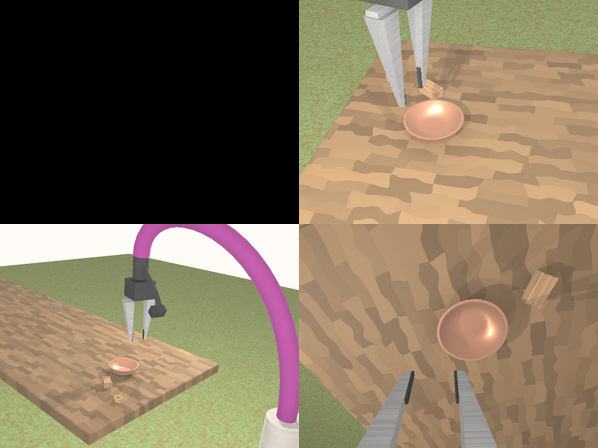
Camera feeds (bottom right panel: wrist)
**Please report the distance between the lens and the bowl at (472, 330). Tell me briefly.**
The bowl at (472, 330) sits about 22.4 cm away.

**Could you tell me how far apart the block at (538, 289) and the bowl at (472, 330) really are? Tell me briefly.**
They're about 8.9 cm apart.

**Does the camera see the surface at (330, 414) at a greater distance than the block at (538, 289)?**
yes

